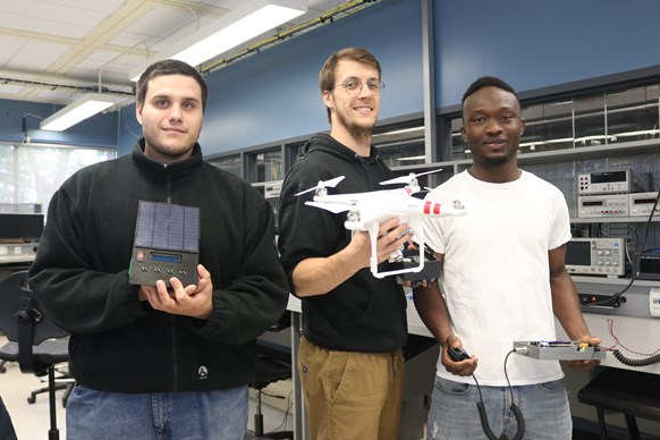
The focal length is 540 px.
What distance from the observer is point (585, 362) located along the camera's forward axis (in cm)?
140

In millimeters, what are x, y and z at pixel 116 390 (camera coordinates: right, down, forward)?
(-442, 353, 1120)

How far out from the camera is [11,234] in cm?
676

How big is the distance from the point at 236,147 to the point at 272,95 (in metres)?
0.83

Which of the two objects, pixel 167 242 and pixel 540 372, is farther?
pixel 540 372

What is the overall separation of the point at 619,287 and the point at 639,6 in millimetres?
1509

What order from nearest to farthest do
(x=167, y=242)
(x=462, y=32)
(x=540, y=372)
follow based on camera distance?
1. (x=167, y=242)
2. (x=540, y=372)
3. (x=462, y=32)

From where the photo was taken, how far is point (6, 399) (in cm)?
382

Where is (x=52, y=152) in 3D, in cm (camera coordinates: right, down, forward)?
(-407, -99, 797)

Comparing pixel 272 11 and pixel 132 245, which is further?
pixel 272 11

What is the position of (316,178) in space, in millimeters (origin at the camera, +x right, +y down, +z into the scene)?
(-35, -110, 1449)

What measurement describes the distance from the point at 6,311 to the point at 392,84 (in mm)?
2989

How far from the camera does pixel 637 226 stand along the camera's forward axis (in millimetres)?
2776

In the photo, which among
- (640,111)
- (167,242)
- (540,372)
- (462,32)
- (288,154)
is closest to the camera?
(167,242)

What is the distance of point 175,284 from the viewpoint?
1.03 m

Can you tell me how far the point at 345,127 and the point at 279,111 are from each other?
3.95m

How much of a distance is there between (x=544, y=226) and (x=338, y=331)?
0.61 metres

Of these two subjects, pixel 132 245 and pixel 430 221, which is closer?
pixel 132 245

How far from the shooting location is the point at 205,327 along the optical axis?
111 cm

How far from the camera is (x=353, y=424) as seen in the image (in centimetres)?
144

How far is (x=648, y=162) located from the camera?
276 centimetres

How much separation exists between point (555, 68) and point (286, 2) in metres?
1.73

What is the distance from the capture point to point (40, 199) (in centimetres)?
787
